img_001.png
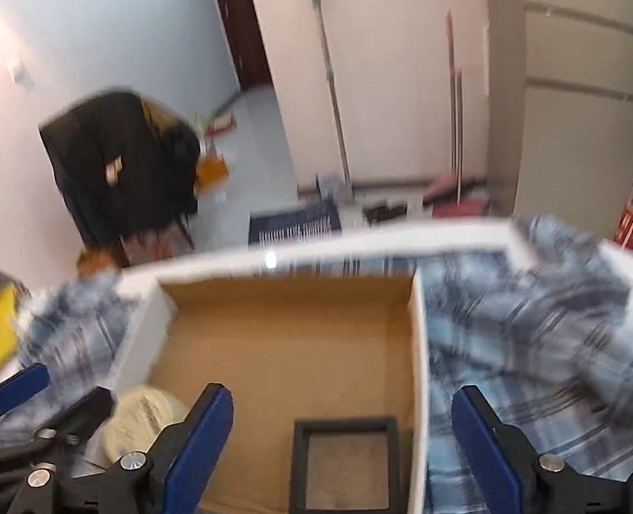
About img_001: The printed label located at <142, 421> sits 0.21 m from the camera.
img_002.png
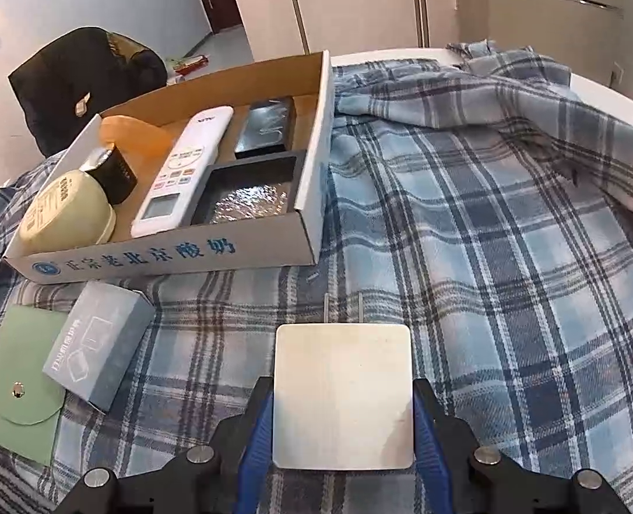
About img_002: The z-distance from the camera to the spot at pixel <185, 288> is 0.18 m.
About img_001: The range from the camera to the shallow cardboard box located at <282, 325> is 0.31 m.
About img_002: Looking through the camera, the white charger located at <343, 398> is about 0.11 m away.
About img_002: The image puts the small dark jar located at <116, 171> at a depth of 0.24 m.
